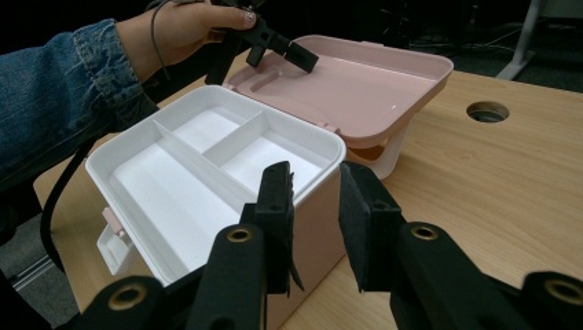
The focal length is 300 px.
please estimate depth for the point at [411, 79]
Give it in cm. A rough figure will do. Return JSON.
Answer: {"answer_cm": 34}
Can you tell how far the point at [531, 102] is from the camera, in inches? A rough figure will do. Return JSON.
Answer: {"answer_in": 16}
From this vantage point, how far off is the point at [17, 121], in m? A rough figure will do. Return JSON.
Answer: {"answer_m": 0.28}
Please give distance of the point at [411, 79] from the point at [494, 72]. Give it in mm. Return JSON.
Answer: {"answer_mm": 1588}
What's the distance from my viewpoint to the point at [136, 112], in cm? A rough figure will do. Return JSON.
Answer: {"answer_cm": 34}
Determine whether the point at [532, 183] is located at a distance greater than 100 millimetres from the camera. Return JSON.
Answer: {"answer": true}
